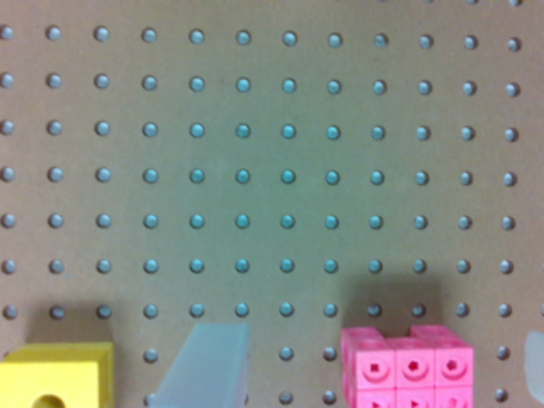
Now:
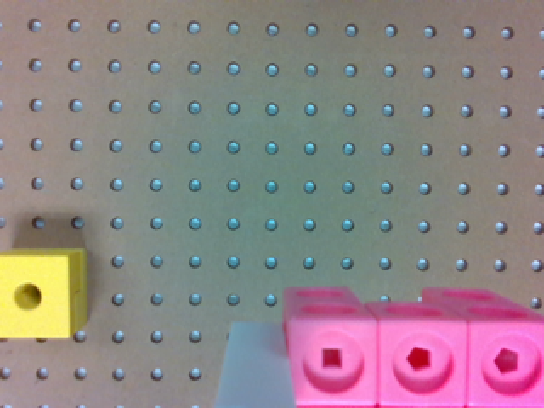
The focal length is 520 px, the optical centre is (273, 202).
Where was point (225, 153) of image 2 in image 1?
[277, 229]
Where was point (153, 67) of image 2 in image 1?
[195, 129]
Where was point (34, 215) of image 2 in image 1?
[52, 303]
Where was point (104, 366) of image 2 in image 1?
out of view
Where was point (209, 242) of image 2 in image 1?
[259, 331]
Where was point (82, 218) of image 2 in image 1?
[109, 306]
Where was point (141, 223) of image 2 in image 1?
[179, 311]
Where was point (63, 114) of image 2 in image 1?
[88, 185]
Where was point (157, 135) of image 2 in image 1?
[199, 208]
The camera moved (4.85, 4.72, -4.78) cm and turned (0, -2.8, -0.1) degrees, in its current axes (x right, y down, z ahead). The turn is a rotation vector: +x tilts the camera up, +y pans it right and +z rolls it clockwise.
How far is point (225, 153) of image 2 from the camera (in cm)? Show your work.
Match in image 1: (277, 229)
Lens distortion: small
Corrected for the turn = (277, 229) rotated by (0, 2.8, 0.1) degrees = (302, 229)
Disparity in x = 302 − 225 = 77 px
Pixels from centre = 302 − 273 = 29 px
Depth = (focal length × move right − pixels from centre × move ahead) ÷ disparity = (520 × 4.85 − 29 × (-4.78)) ÷ 77 = (2522 − (-138.62)) ÷ 77 = 2660.62 ÷ 77 = 34.6 cm
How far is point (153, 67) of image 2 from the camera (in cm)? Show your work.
Match in image 1: (195, 129)
Lens distortion: small
Corrected for the turn = (195, 129) rotated by (0, 2.8, 0.1) degrees = (221, 129)
Disparity in x = 221 − 153 = 68 px
Pixels from centre = 221 − 273 = -52 px
Depth = (focal length × move right − pixels from centre × move ahead) ÷ disparity = (520 × 4.85 − (-52) × (-4.78)) ÷ 68 = (2522 − 248.56) ÷ 68 = 2273.44 ÷ 68 = 33.4 cm
